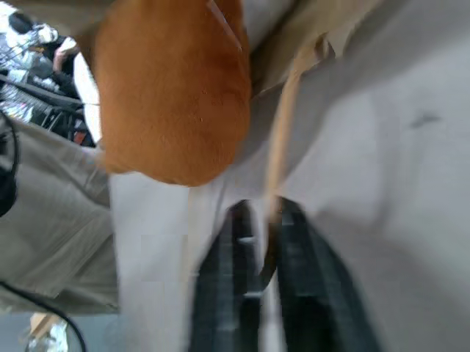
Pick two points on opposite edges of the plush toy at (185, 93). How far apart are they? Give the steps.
Real span ~ 6.5 cm
Edge pixels: (99, 93), (250, 93)
Apparent span = 250 - 99 = 151 px
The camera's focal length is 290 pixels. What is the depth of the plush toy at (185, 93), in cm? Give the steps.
Depth = focal length * real span / apparent span = 290 * 6.5 / 151 = 12.5 cm
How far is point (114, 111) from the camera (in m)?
0.120
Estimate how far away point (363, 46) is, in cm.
11.2
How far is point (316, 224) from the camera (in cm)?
10.1
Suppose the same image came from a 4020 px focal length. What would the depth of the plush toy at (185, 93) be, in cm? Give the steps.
Depth = focal length * real span / apparent span = 4020 * 6.5 / 151 = 173.0 cm
